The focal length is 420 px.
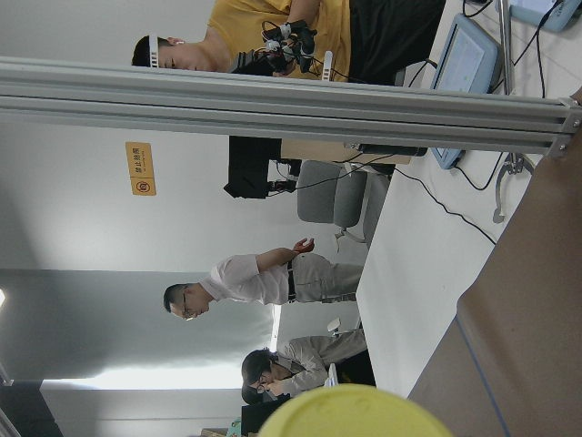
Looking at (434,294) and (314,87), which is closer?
(314,87)

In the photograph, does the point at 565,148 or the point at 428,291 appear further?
the point at 428,291

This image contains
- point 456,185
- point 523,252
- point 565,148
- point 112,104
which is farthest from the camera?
point 456,185

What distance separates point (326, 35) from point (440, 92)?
3.602 feet

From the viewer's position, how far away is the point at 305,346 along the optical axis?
2.471 m

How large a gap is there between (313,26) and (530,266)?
1.172 metres

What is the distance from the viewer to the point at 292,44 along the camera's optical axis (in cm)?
115.4

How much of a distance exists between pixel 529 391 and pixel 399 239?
78.0 centimetres

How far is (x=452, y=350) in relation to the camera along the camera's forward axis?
0.788 meters

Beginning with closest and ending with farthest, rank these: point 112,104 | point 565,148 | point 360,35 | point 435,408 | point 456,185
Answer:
point 112,104, point 565,148, point 435,408, point 456,185, point 360,35

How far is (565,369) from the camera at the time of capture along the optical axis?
51.6cm

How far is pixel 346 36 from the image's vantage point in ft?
4.793

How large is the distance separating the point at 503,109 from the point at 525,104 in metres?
0.029

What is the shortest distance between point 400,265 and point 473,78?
0.626 m

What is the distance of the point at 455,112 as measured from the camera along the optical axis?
18.87 inches

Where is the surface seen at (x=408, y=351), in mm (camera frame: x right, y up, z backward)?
(343, -397, -1238)

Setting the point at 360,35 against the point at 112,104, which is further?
the point at 360,35

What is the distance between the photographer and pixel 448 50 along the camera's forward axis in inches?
39.07

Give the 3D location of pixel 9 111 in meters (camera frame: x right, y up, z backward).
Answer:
(-0.296, 0.111, -0.439)

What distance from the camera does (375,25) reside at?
1419 millimetres

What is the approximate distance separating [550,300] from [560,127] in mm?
222

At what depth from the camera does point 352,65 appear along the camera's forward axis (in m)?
1.500

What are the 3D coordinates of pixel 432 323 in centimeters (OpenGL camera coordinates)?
(36.5, -27.7, -109.5)
